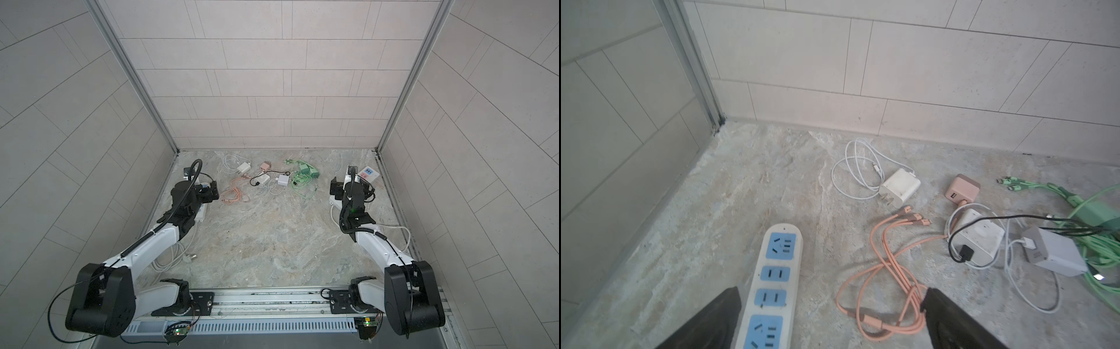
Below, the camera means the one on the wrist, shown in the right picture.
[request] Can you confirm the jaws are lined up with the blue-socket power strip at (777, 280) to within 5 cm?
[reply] No.
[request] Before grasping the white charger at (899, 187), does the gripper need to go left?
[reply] No.
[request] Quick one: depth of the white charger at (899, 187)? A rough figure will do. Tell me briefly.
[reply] The white charger at (899, 187) has a depth from the camera of 33 cm.
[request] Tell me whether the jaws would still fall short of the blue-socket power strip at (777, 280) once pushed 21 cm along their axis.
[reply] No.
